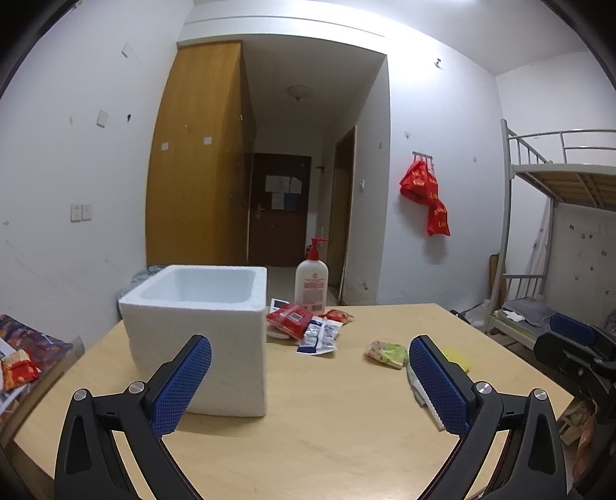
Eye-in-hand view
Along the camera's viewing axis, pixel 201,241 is 5.3 ft out.
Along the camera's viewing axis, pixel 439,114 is 5.1 ft out.
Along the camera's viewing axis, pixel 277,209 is 13.5 ft out.
